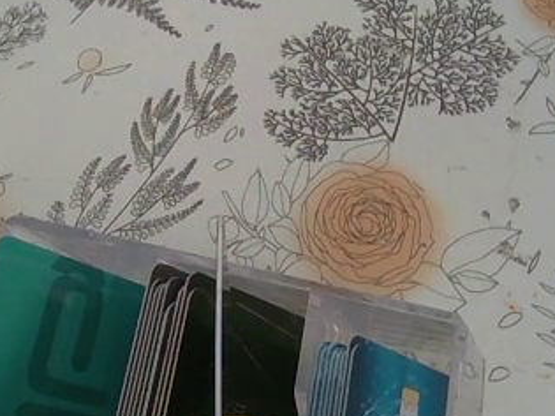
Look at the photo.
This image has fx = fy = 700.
[request] I want to know how far point (x=140, y=277) is from the camera. In centimetres, please. Leave out the unit.
[reply] 14.8
[request] I want to know how far point (x=295, y=69) is from the camera. In centimetres, please. Leave out the unit.
[reply] 22.6
[request] I want to know how far point (x=43, y=25) is from the camera. In centimetres, please. Leave out the unit.
[reply] 22.8
[request] I want to know how far point (x=125, y=215) is from the camera. In centimetres, please. Leave out the unit.
[reply] 20.8
[request] I want to know how far point (x=104, y=362) is from the camera. In centimetres, please. Leave out the unit.
[reply] 14.4
[request] I want to know how far point (x=480, y=71) is from the camera. In centimetres, please. Leave out the unit.
[reply] 22.9
